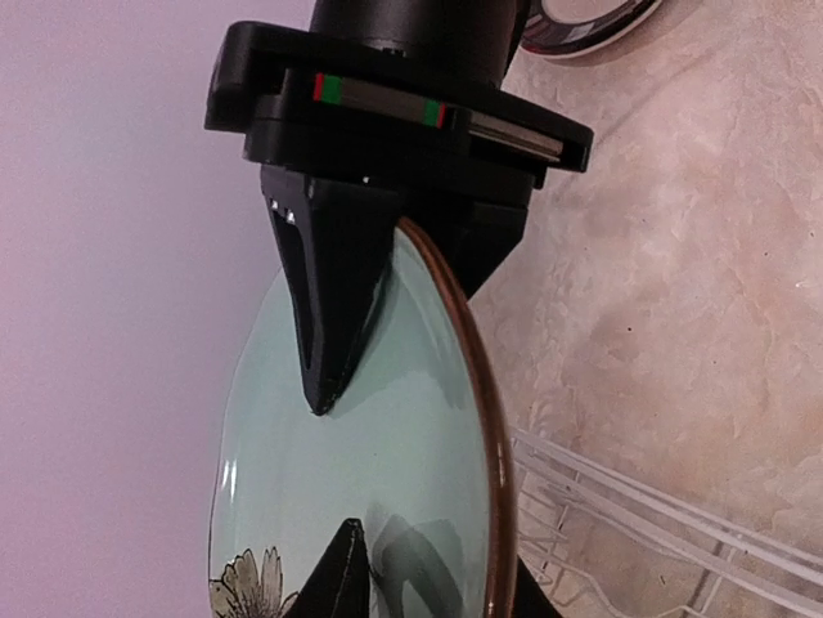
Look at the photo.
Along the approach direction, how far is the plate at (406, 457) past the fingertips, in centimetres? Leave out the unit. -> 1
